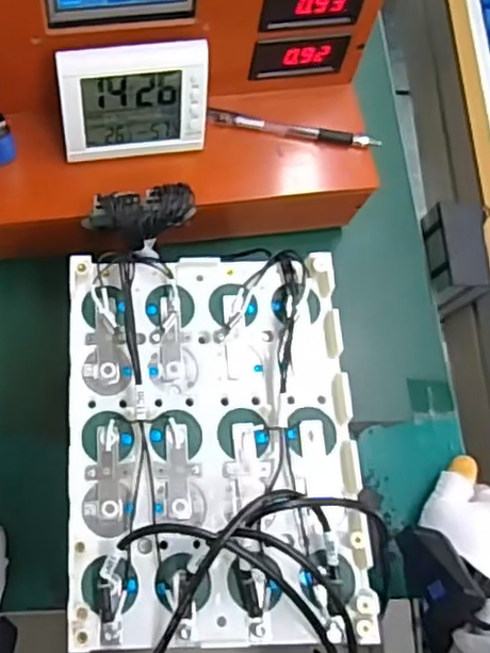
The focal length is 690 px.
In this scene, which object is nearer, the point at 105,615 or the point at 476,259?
the point at 105,615

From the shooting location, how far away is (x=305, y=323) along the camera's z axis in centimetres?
47.2

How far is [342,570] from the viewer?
42.9 cm

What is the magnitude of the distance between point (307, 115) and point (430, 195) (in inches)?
8.06

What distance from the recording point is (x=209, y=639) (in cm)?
40.7

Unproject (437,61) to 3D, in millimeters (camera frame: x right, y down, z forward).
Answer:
(198, -281, 755)

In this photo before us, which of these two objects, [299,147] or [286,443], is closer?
[286,443]

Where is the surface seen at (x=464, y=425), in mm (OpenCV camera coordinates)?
(200, 90, 697)

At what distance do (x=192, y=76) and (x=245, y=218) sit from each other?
0.152 meters

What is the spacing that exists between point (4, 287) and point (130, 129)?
0.181 meters

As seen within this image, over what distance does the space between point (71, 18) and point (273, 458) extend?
0.344 m

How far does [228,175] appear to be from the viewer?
0.589m

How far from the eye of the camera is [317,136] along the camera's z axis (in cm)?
58.8

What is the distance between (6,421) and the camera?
22.34 inches

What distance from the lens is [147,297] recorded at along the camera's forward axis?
46.2cm

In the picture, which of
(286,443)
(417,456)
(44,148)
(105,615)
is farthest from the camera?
(417,456)

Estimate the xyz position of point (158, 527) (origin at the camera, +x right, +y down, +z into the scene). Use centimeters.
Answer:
(-5.3, 11.7, 41.1)

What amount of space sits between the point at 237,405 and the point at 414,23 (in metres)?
0.581

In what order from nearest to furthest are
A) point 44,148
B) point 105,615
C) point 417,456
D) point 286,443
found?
point 105,615
point 286,443
point 44,148
point 417,456

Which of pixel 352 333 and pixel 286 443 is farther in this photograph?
pixel 352 333

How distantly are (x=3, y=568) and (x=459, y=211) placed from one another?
1.651 ft

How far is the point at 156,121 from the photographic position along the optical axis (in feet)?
1.740

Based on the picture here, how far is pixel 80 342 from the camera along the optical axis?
1.464ft
